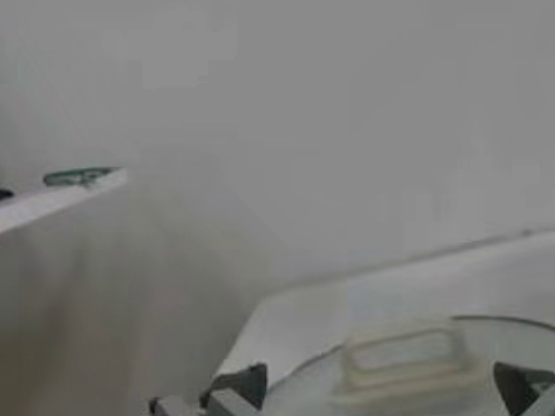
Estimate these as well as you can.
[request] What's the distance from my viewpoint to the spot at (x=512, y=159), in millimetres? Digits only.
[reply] 671
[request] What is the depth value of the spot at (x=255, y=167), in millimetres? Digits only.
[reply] 741
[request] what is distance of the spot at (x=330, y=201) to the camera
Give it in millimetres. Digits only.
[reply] 729
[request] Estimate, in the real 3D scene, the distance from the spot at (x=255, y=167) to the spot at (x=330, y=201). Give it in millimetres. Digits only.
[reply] 107
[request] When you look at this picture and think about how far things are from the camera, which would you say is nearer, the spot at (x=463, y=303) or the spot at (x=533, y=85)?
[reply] spot at (x=463, y=303)
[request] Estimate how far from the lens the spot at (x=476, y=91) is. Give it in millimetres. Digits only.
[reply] 663
